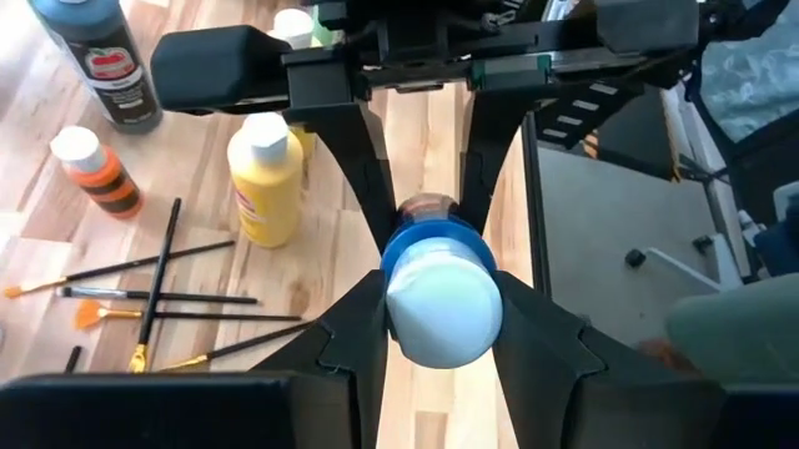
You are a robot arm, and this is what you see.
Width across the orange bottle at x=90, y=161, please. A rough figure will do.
roughly 34 mm
